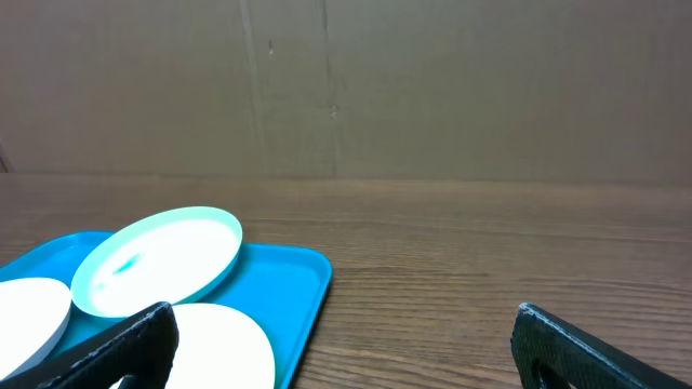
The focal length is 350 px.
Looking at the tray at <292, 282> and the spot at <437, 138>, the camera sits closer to the tray at <292, 282>.
